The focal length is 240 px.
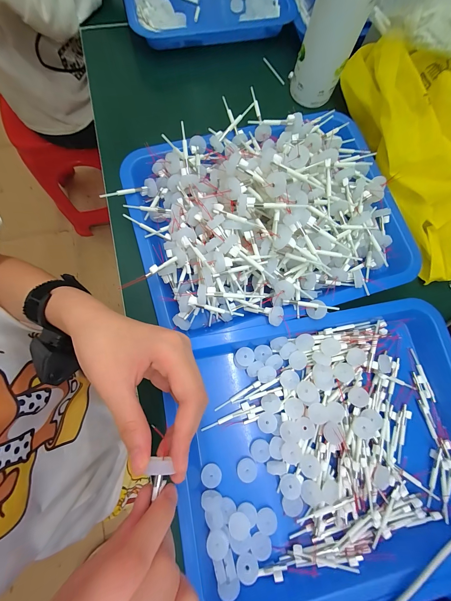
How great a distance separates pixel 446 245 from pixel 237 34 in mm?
453

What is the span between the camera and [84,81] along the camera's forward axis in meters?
0.582

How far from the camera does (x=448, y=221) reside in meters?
0.306

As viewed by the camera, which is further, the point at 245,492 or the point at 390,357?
the point at 390,357

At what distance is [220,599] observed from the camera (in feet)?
0.706

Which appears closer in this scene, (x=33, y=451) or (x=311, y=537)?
(x=311, y=537)

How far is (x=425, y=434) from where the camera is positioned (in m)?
0.274

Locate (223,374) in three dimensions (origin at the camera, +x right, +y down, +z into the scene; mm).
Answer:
(-2, 87, 276)

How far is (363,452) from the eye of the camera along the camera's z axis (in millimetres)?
252

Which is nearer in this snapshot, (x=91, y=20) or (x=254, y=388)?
(x=254, y=388)

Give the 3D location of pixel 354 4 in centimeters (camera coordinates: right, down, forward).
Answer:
(14.4, -33.2, 26.5)

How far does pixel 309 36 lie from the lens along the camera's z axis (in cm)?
31.5

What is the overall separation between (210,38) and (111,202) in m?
0.330

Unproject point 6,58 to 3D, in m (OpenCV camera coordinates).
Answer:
(-0.432, -0.478, 0.468)

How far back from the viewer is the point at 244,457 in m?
0.259

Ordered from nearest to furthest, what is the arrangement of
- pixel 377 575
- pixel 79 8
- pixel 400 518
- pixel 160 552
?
pixel 160 552 < pixel 377 575 < pixel 400 518 < pixel 79 8

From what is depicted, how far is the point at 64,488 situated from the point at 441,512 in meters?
0.443

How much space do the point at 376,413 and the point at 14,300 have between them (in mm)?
429

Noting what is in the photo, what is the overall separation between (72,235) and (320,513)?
130.5cm

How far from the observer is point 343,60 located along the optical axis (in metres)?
0.319

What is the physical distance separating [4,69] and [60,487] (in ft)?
2.545

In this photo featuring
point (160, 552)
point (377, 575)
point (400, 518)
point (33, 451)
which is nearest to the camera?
point (160, 552)

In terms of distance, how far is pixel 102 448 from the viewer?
36.4 cm
